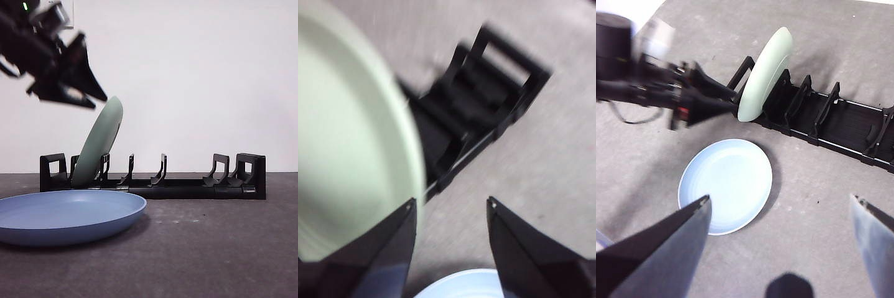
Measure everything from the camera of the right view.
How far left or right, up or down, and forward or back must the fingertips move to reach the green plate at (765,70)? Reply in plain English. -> 3.2cm to the left, 2.4cm up and 36.2cm forward to reach the green plate at (765,70).
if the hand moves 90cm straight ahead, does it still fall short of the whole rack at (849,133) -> no
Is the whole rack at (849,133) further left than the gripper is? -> no
